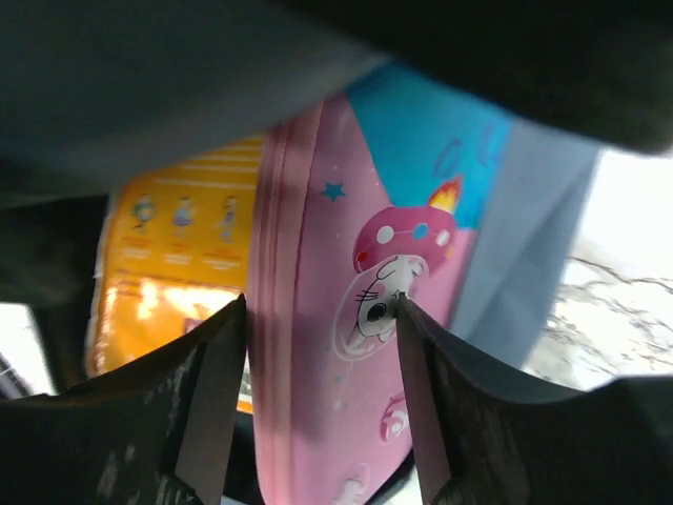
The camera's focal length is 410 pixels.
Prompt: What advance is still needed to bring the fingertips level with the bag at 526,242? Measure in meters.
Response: Something like 0.068 m.

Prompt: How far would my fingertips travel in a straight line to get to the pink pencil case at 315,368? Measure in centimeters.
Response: The gap is 2.5 cm.

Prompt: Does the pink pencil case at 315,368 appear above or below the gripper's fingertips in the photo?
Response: The pink pencil case at 315,368 appears below the gripper's fingertips in the photo.

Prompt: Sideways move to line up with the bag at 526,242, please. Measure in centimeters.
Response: Roughly 10.9 cm right.

